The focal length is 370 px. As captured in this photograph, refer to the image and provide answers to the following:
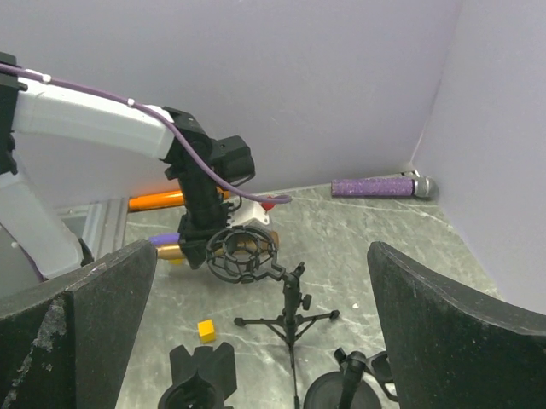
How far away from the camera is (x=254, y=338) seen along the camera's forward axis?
63.1 centimetres

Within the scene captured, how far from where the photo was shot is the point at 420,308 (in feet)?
0.317

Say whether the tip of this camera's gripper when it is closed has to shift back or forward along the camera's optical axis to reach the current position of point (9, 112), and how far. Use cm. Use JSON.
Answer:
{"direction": "forward", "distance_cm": 23.3}

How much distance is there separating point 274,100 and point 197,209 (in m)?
0.312

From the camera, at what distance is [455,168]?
0.786 meters

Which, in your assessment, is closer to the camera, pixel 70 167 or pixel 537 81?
pixel 537 81

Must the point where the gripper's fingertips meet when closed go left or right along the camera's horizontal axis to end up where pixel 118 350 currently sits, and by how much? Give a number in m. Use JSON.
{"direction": "left", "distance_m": 0.044}

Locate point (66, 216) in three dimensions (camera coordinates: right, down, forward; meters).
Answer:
(-0.470, 0.028, 0.841)

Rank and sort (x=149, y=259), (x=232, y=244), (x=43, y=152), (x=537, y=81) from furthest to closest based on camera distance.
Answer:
(x=43, y=152)
(x=537, y=81)
(x=232, y=244)
(x=149, y=259)

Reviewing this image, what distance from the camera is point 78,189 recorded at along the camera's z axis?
843mm

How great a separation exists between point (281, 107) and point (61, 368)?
2.439 ft

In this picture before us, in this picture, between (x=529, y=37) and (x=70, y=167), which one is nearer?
(x=529, y=37)

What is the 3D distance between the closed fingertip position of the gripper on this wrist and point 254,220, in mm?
457

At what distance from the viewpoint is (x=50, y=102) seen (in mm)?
396

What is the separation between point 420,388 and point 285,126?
0.756 metres

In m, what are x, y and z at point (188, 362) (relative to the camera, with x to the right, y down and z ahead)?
(-0.066, 0.125, 0.292)

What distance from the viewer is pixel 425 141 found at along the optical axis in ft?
2.923

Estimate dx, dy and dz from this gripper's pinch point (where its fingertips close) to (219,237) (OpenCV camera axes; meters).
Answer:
(-0.071, 0.029, 0.384)

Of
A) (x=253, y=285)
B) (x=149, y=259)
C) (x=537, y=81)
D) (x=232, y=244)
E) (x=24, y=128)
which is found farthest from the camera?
(x=253, y=285)

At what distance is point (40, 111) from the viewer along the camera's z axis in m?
0.397

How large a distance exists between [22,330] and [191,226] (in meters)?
0.555

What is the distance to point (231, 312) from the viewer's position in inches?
26.28

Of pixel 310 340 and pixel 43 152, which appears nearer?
pixel 310 340

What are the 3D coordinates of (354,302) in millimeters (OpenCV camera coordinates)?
(149, 180, 676)

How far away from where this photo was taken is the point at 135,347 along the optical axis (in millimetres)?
624

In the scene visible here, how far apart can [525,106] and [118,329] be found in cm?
68.4

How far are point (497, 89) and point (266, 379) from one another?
2.061ft
